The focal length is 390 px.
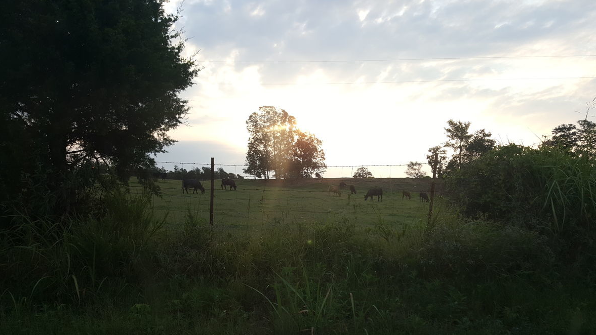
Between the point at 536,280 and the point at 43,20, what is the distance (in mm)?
10276

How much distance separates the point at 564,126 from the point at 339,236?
29.3m

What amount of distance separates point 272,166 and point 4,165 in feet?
175

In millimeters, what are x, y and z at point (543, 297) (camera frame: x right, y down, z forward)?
(3684, 1961, 5818)

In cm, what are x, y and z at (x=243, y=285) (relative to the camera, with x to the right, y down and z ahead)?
(-85, 184, 613)

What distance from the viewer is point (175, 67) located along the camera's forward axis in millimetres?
10185

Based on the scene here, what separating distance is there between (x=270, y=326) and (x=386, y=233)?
12.2 ft

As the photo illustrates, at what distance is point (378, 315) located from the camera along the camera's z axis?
17.3 ft

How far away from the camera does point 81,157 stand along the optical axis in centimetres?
907

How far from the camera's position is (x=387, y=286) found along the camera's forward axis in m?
6.29

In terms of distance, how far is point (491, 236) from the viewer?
7.09 metres

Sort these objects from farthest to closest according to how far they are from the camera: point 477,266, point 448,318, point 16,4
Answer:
1. point 16,4
2. point 477,266
3. point 448,318

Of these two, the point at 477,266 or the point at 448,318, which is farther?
the point at 477,266

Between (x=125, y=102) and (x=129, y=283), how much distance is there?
431cm

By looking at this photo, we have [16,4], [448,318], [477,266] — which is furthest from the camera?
[16,4]

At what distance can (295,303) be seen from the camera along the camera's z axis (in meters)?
5.13

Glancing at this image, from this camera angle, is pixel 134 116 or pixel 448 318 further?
pixel 134 116

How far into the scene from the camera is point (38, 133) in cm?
806

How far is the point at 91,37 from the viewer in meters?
8.07

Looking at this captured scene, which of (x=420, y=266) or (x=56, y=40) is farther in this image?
(x=56, y=40)

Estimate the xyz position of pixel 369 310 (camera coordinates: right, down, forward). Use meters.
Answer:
(1.02, 2.02, 5.52)

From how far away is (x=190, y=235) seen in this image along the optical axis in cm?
713

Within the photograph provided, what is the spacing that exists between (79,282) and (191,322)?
2262mm
